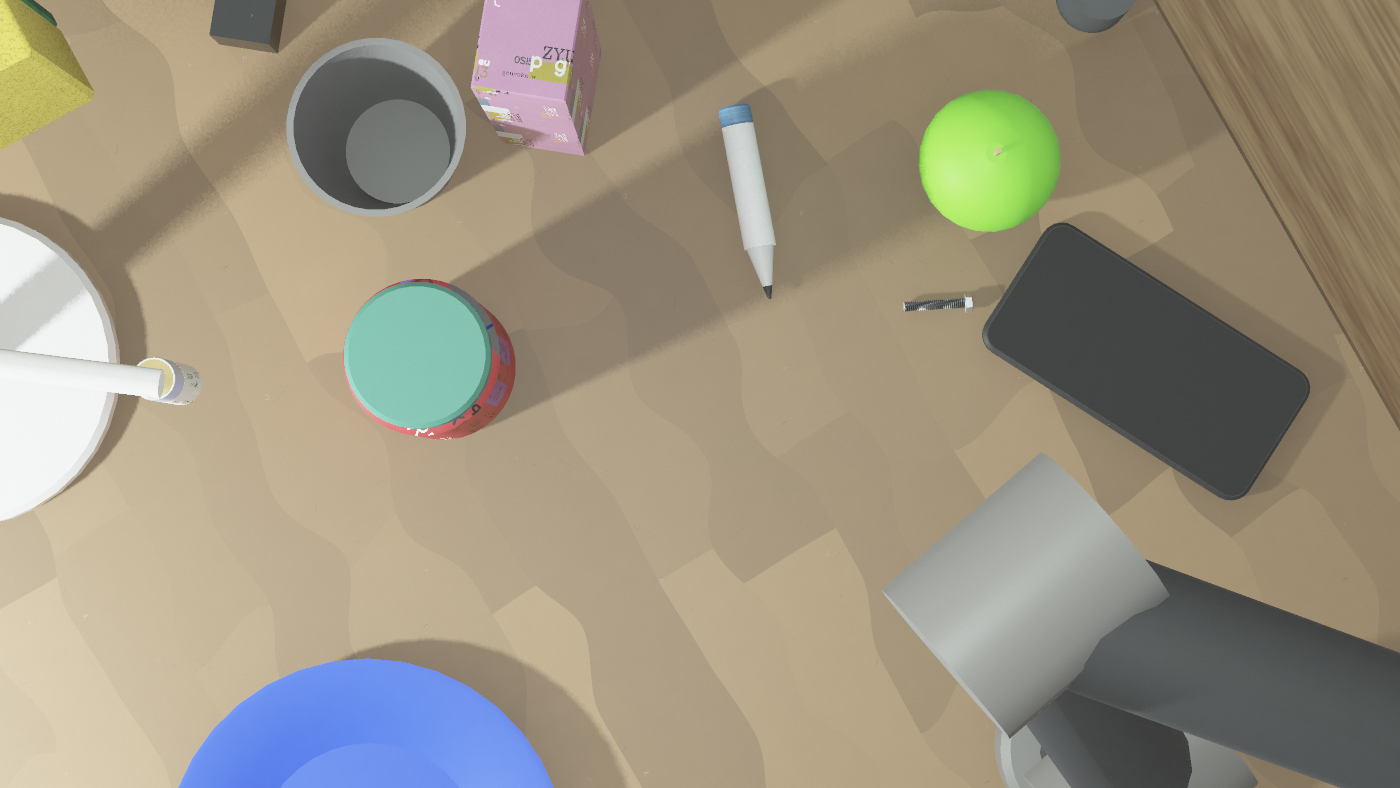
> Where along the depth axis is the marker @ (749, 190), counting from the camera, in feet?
4.2 ft
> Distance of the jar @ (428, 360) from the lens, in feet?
3.9 ft
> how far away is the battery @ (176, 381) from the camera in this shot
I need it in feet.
3.1 ft
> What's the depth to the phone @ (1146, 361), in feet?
4.2 ft
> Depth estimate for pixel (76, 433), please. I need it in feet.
4.2 ft
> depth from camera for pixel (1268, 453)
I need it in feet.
4.2 ft
